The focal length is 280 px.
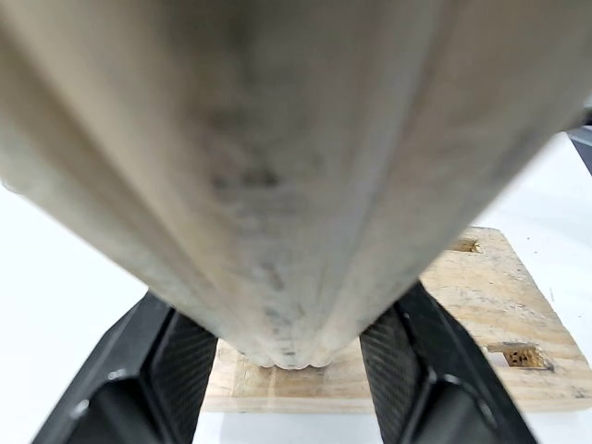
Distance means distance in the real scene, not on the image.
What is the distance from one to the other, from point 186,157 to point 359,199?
24 mm

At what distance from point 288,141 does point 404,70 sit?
15mm

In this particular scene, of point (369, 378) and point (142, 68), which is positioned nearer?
point (142, 68)

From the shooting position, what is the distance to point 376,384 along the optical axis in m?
0.072

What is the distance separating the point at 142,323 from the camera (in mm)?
61

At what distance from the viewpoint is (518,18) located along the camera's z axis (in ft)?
0.092

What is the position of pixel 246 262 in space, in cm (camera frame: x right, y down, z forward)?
(-0.9, 0.5, 5.1)

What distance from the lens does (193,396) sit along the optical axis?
0.231 feet

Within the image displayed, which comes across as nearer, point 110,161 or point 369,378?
point 110,161

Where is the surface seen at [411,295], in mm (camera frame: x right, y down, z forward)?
(27, 14, 65)

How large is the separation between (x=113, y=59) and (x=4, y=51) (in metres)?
0.010

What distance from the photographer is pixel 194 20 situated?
0.026 metres

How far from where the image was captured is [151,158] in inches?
1.43

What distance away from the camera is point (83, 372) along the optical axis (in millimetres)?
55

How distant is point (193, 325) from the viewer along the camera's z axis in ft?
0.221

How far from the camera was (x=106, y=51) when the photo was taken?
2.8 centimetres

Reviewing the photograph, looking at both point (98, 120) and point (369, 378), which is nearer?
point (98, 120)

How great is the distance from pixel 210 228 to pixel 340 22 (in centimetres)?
3.2

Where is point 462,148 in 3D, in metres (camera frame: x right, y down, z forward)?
(0.022, -0.011, 0.037)

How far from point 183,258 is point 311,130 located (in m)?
0.033
